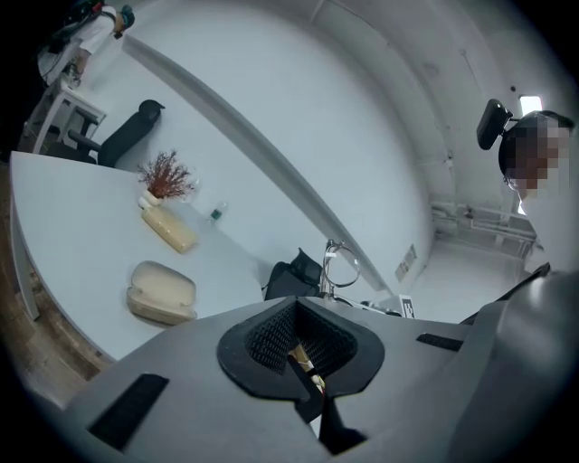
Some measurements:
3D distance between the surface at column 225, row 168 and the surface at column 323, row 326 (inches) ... 44
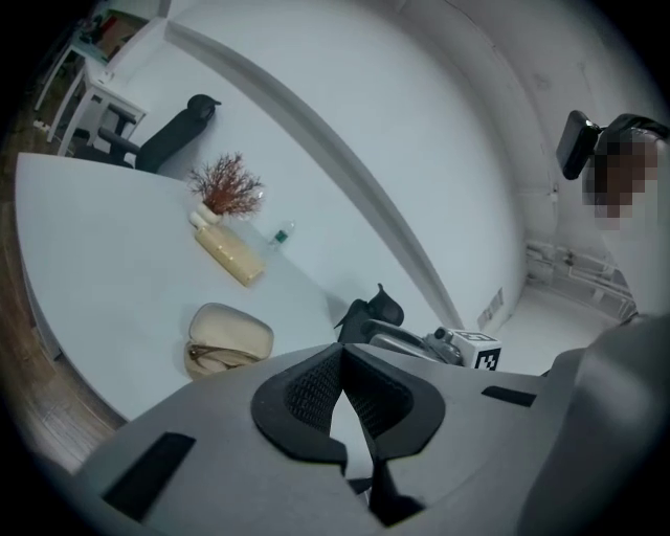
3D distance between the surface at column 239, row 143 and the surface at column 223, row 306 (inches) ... 41
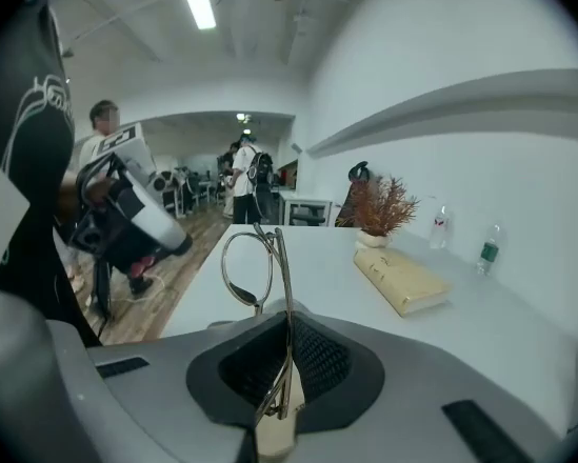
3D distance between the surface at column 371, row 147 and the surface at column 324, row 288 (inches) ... 51
